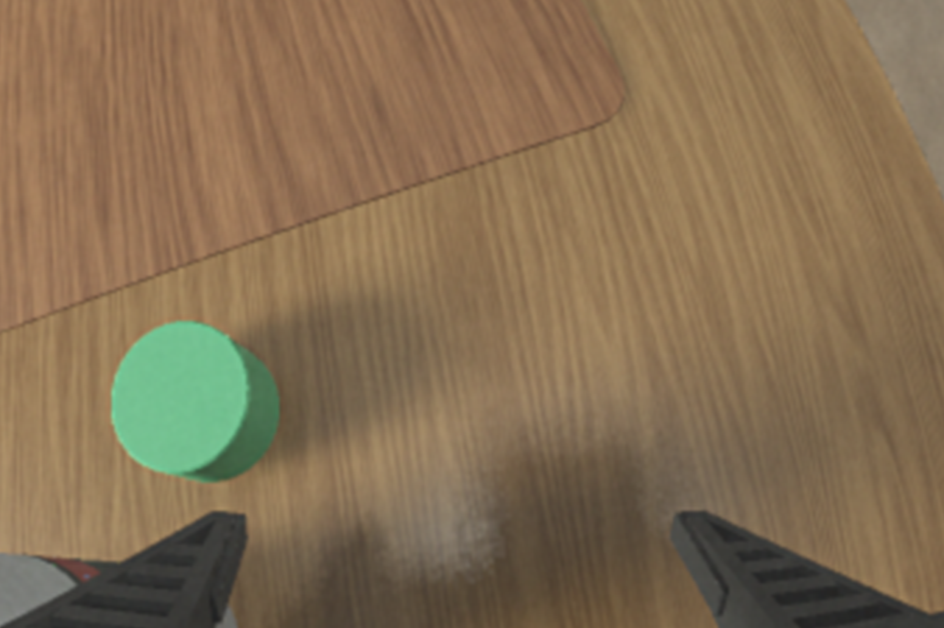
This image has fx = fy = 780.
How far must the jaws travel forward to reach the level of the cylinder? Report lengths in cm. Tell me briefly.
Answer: Around 8.8 centimetres to go.
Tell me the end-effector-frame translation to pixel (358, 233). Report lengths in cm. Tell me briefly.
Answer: 2.0 centimetres to the left, 1.5 centimetres up and 13.2 centimetres forward to get there.
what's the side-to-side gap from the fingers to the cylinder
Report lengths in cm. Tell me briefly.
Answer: Probably 5.9 centimetres to the left.
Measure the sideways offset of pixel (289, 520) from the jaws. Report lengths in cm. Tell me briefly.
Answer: That's 3.7 centimetres to the left.
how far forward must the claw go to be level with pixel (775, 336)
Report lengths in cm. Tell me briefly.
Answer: About 9.2 centimetres.
